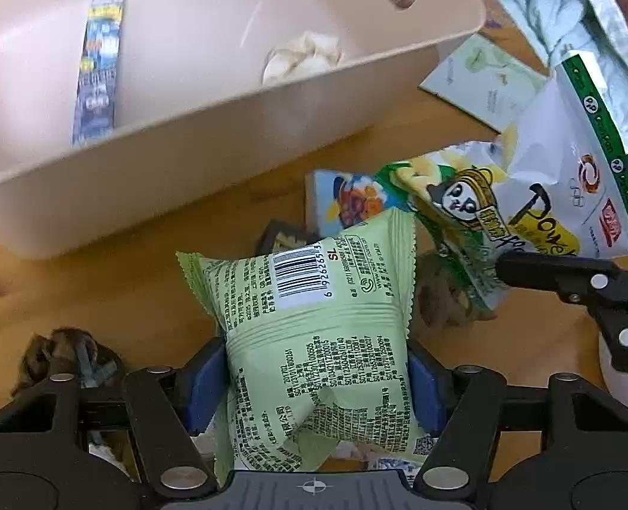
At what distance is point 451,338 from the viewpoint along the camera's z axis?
0.939ft

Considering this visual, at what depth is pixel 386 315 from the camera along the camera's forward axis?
12.4 centimetres

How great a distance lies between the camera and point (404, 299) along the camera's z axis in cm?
12.9

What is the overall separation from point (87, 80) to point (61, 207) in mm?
105

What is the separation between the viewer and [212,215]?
256 mm

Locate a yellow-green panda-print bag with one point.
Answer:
(460, 216)

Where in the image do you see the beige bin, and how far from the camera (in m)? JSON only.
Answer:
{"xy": [37, 210], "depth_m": 0.143}

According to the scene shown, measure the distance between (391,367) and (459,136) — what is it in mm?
280

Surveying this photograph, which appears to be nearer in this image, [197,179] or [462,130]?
[197,179]

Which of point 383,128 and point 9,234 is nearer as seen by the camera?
point 9,234

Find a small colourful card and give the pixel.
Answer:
(347, 205)

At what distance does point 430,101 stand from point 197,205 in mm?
213

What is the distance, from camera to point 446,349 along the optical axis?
0.926ft

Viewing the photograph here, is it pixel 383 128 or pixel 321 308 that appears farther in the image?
pixel 383 128

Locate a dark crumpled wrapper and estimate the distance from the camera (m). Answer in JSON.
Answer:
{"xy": [64, 359], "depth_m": 0.175}

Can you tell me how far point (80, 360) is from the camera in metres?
0.18

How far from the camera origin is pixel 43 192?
0.13m

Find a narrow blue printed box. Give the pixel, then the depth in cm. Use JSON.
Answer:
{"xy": [103, 56], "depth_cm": 22.2}

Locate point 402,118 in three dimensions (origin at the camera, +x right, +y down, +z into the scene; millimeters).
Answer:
(68, -106, 330)

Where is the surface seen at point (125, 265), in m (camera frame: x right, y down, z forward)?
(-0.104, 0.006, 0.230)

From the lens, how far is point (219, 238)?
0.25 metres

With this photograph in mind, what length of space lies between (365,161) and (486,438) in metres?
0.26

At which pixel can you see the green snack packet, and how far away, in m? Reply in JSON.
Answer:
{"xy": [323, 329], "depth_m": 0.121}
